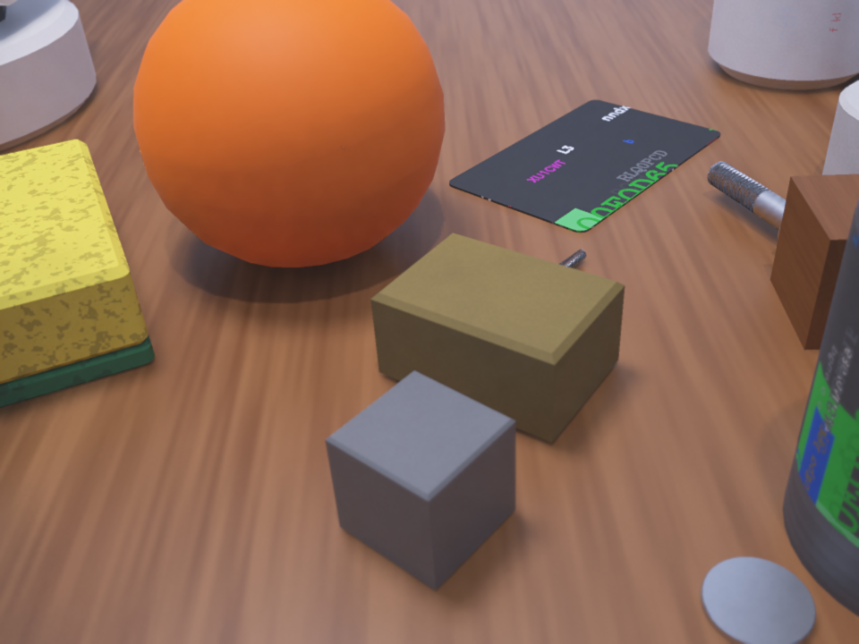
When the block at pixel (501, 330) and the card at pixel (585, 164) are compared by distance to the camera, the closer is the block.
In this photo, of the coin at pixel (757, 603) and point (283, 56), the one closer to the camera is the coin at pixel (757, 603).
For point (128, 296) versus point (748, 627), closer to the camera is point (748, 627).
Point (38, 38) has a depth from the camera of 33.7 cm.
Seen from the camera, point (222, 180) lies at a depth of 21.5 cm.
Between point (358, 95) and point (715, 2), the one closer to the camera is point (358, 95).
